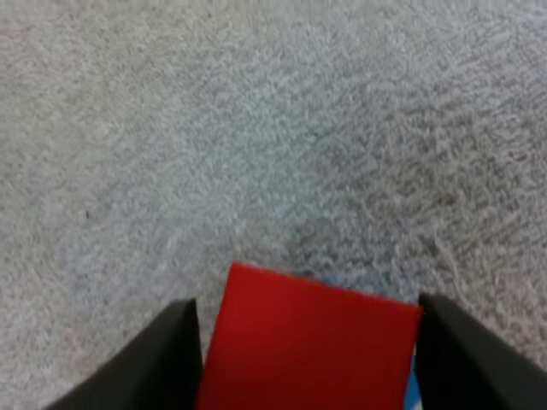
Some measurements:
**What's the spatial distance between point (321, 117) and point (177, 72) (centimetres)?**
5.6 cm

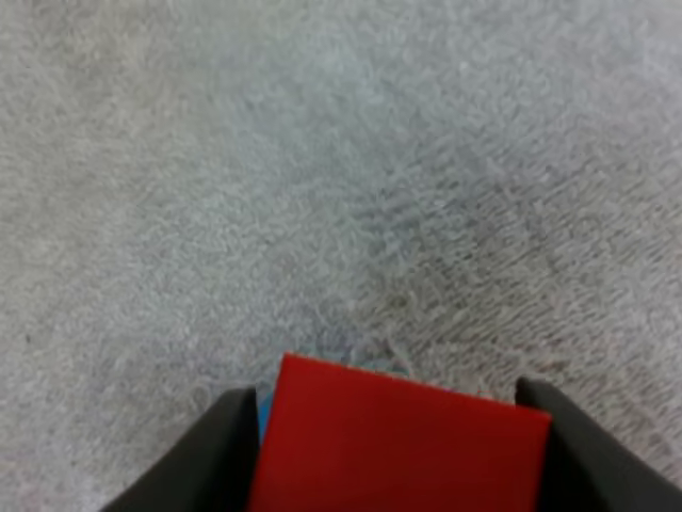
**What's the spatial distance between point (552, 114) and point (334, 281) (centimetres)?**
10.0 cm

